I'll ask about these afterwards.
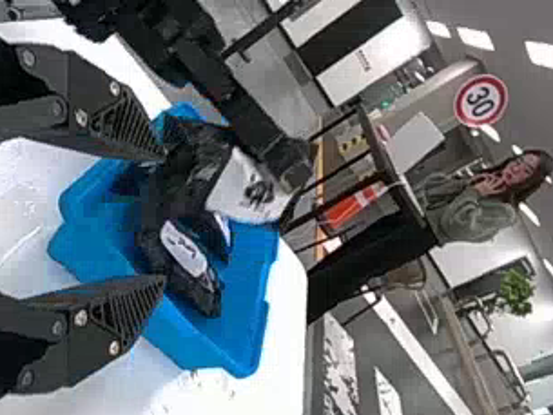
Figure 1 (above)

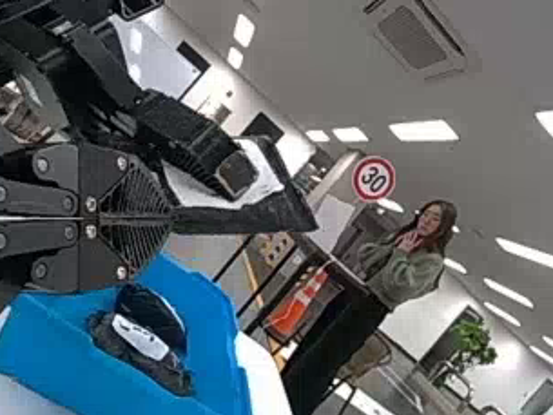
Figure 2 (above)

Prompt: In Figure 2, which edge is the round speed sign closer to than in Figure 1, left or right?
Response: Left.

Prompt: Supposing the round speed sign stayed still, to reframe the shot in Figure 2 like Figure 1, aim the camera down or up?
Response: Down.

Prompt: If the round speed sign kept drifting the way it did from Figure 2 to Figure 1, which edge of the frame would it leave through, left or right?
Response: Right.

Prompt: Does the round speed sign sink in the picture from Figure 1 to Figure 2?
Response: Yes.

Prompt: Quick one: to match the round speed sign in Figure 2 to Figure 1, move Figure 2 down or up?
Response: Up.

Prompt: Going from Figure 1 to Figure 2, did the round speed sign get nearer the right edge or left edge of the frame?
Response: Left edge.

